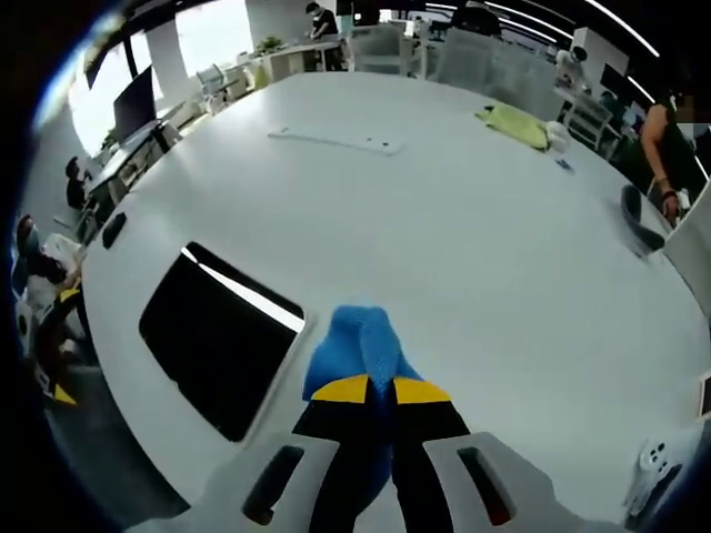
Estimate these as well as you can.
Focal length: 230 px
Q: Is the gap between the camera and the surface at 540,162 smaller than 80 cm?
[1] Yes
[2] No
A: 1
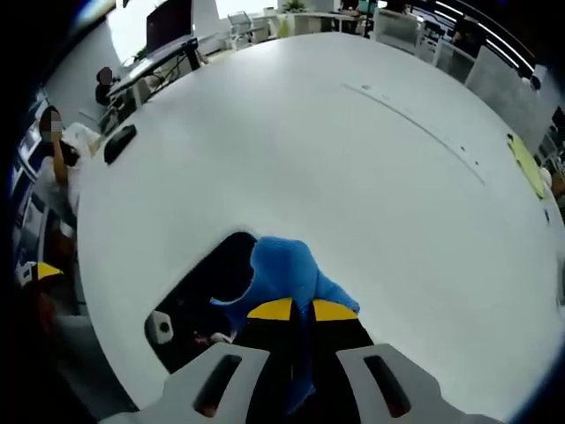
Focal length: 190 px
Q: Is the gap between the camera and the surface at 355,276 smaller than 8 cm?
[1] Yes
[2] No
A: 2
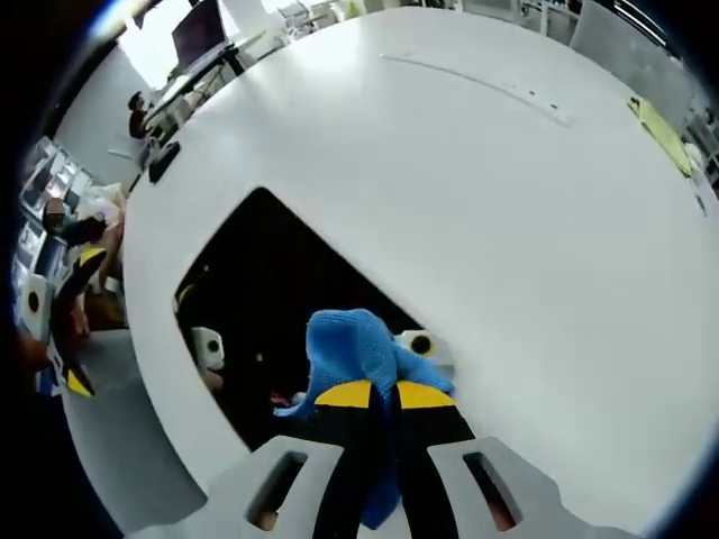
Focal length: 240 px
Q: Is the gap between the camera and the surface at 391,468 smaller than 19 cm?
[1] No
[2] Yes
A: 2
